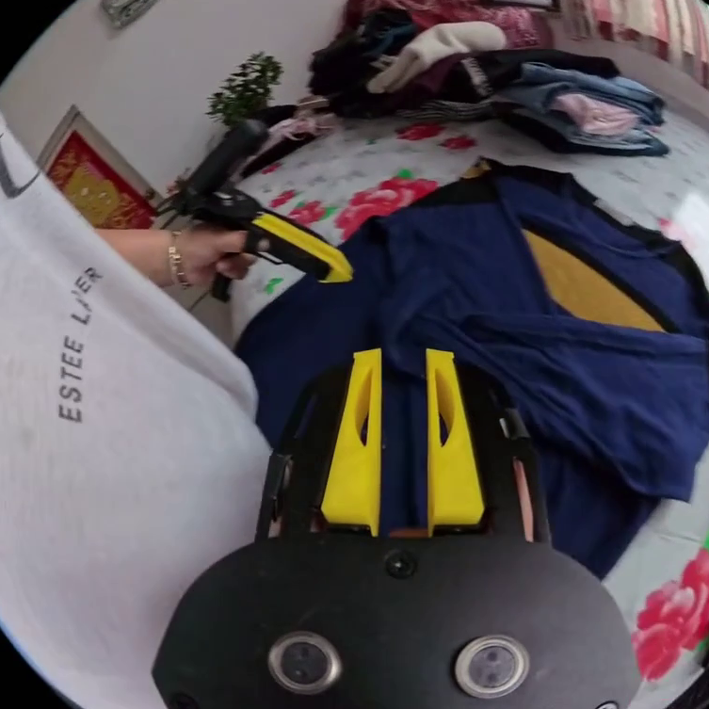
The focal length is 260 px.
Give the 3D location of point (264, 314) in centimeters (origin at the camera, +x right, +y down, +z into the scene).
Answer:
(-14.3, -6.2, 40.3)

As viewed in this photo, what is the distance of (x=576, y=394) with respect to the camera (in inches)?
7.49

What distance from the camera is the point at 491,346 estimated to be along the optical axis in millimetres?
244

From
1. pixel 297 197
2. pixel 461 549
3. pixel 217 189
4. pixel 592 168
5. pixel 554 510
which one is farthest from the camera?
pixel 297 197

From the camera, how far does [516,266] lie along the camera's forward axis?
10.55 inches

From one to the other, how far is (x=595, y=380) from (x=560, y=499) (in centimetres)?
12.0

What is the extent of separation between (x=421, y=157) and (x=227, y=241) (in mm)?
476

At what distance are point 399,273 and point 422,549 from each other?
12.71 inches

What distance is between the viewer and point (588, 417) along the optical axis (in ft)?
0.583

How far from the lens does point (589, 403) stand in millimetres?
182

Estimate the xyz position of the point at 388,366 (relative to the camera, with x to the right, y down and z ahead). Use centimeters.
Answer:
(3.6, 1.3, 28.3)

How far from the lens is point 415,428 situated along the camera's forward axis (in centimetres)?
24.5

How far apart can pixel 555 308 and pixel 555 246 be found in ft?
0.332

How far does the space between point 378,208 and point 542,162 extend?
33.5cm

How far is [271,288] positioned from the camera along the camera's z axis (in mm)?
434

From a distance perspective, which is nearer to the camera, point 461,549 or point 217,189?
point 461,549

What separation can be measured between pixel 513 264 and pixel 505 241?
42 mm

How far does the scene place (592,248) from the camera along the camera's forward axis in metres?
0.235

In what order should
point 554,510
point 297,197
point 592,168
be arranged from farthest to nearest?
point 297,197, point 592,168, point 554,510

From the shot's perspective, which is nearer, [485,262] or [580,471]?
[580,471]

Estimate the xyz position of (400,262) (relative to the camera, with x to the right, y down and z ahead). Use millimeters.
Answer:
(59, -124, 336)

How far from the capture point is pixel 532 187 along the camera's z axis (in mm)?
312

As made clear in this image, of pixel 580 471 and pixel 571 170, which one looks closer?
pixel 580 471
